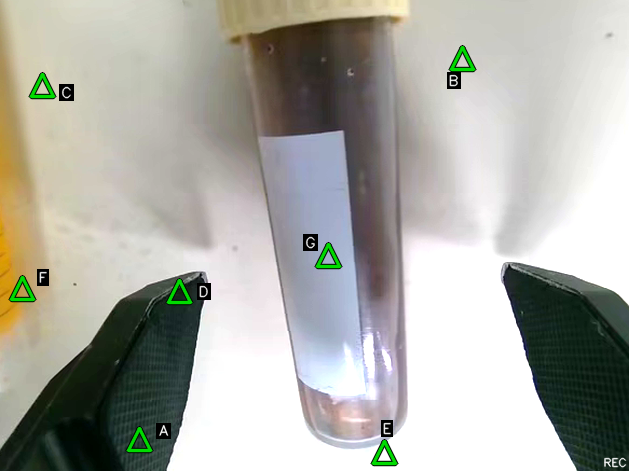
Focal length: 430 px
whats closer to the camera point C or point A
point A
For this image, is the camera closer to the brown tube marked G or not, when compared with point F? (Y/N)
Y
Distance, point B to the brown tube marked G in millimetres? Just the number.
49
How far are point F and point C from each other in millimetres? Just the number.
56
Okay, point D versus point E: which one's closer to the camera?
point D
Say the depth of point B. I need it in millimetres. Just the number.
88
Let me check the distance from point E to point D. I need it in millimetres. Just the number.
66
